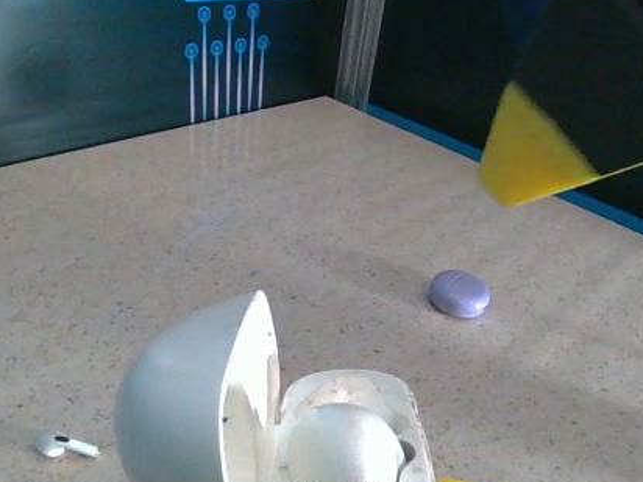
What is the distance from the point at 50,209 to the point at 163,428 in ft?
1.782

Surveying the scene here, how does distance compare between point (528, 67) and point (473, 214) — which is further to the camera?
point (473, 214)

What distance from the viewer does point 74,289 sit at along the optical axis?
18.10 inches

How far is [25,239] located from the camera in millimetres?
509

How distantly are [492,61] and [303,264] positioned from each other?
17.14 inches

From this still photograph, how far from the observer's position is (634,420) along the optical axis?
1.329 feet

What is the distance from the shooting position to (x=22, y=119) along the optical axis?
614 mm

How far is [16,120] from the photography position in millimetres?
610

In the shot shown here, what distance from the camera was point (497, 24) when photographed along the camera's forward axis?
77.4cm

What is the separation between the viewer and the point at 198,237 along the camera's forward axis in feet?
1.784

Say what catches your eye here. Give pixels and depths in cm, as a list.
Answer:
- small disc [458,295]: 48.0 cm

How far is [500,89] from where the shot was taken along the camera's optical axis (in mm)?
798

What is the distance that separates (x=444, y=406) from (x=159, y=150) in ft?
1.448

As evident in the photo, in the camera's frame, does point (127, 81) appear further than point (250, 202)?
Yes

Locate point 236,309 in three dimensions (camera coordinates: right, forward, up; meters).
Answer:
(-0.011, 0.080, -0.009)

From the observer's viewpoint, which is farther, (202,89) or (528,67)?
(202,89)

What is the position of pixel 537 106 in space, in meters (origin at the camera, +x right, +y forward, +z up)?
(0.057, 0.162, 0.035)

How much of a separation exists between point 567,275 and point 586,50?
44.9cm
